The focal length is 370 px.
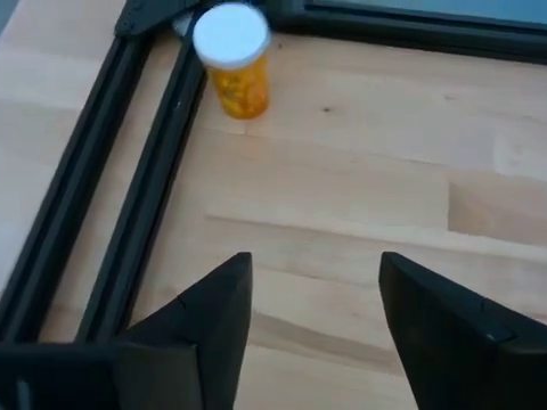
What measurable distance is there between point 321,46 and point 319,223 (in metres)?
0.153

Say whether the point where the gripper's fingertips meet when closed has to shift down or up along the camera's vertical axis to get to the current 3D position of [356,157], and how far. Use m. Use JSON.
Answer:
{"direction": "up", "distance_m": 0.054}

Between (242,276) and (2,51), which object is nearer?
(242,276)

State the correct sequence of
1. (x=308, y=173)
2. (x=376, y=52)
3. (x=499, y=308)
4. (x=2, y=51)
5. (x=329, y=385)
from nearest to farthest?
1. (x=499, y=308)
2. (x=329, y=385)
3. (x=308, y=173)
4. (x=376, y=52)
5. (x=2, y=51)

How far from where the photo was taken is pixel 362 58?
29.5cm

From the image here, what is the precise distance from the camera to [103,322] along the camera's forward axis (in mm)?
222

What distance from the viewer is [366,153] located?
266mm

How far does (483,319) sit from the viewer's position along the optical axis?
0.065 m

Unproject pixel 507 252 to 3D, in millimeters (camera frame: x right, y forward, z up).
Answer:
(152, 234, -31)

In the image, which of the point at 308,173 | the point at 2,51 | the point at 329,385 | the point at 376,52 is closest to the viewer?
the point at 329,385

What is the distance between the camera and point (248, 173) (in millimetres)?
267

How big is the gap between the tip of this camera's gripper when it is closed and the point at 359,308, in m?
0.135

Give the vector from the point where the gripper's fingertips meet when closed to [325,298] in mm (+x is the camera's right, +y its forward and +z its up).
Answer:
(21, 124, -40)

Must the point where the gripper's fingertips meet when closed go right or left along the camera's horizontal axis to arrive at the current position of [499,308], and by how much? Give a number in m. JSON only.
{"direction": "right", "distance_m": 0.032}

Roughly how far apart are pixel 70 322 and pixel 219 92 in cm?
18.3

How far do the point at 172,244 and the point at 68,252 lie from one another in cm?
7.0

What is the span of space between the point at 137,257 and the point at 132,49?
0.166 m

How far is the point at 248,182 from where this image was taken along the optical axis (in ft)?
0.869

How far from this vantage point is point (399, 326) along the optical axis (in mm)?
89

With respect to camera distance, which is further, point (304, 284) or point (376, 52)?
point (376, 52)

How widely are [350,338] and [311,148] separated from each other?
133 millimetres

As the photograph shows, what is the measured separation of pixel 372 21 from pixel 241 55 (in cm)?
12.6

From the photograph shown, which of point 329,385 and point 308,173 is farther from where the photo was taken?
point 308,173

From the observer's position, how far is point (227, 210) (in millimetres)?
259

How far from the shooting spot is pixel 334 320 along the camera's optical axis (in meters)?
0.228

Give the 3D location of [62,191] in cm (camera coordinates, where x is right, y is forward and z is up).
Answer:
(-14.6, 25.6, 0.9)

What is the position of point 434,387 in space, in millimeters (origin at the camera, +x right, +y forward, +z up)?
(33, 74, -37)
